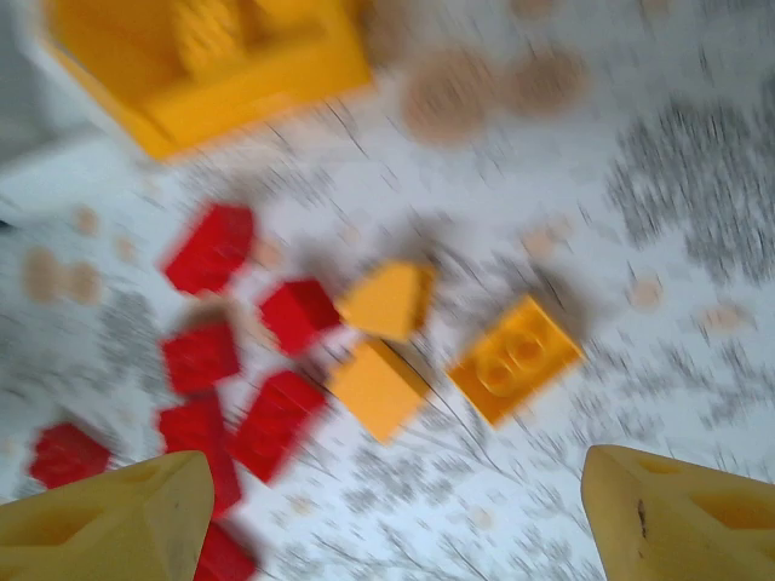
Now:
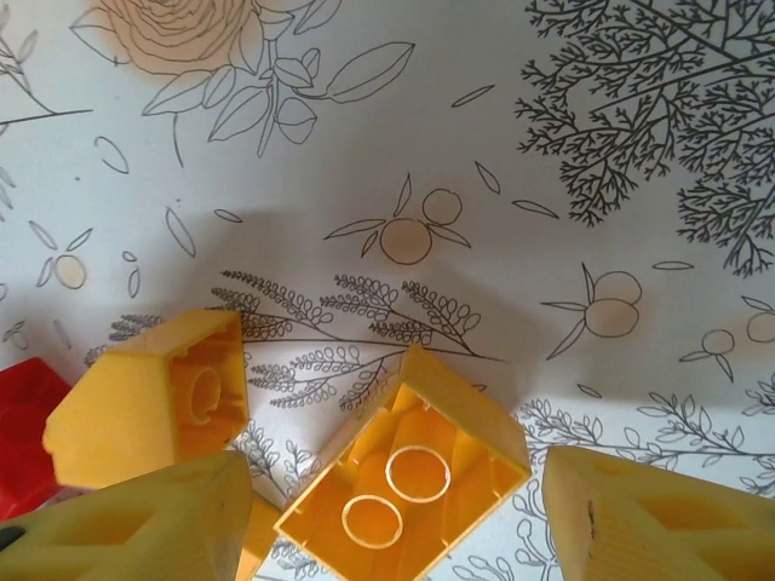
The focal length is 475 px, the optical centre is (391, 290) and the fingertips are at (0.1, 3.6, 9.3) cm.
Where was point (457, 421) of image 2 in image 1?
[555, 325]
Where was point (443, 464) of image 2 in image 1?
[543, 351]
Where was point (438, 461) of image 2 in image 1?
[541, 349]
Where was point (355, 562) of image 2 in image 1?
[479, 400]
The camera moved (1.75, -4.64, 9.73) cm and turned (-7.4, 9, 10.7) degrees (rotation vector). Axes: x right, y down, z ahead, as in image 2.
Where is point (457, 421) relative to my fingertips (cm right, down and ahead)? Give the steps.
In image 1: (555, 325)
Lens distortion: small
Without the rotation = (555, 325) rotated by (7.4, -9, -10.7) degrees = (474, 241)
Disparity in y = 241 - 421 = -180 px
Pixels from centre = 241 - 290 = -49 px
Depth = (focal length · move down - pixels from centre · move ahead) / disparity = (475 · (-4.64) - (-49) · 9.73) / (-180) = (-2204 - (-476.77)) / (-180) = -1727.23 / (-180) = 9.6 cm
Right of the camera = (x - centre x) · depth / focal length = (457 - 391) · 9.6 / 475 = 1.3 cm
Down from the camera = (y - centre y) · depth / focal length = (421 - 290) · 9.6 / 475 = 2.6 cm
Offset = (right, down, depth) - fingertips = (1.3, 2.6, 9.6) - (0.1, 3.6, 9.3) = (1.2, -1.0, 0.3) cm
Between the fingers? maybe
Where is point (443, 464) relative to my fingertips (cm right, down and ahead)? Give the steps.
In image 1: (543, 351)
Lens distortion: small
Without the rotation = (543, 351) rotated by (7.4, -9, -10.7) degrees = (466, 267)
Disparity in y = 267 - 464 = -197 px
Pixels from centre = 267 - 290 = -23 px
Depth = (focal length · move down - pixels from centre · move ahead) / disparity = (475 · (-4.64) - (-23) · 9.73) / (-197) = (-2204 - (-223.79)) / (-197) = -1980.21 / (-197) = 10.1 cm
Right of the camera = (x - centre x) · depth / focal length = (443 - 391) · 10.1 / 475 = 1.1 cm
Down from the camera = (y - centre y) · depth / focal length = (464 - 290) · 10.1 / 475 = 3.7 cm
Offset = (right, down, depth) - fingertips = (1.1, 3.7, 10.1) - (0.1, 3.6, 9.3) = (1.0, 0.1, 0.8) cm
Between the fingers? maybe
